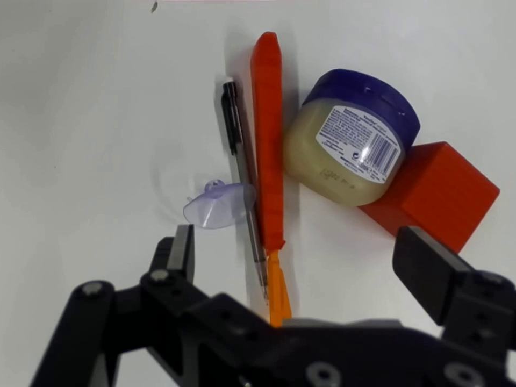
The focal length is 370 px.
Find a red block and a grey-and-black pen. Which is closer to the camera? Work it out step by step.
Red block: pixel (439, 198), depth ≈ 21.7 cm
Grey-and-black pen: pixel (229, 97), depth ≈ 24.0 cm
Compare the depths: 21.7 < 24.0
Closer to the camera: red block
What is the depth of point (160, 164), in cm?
24.1
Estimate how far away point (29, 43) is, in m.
0.227
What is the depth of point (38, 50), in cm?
22.8
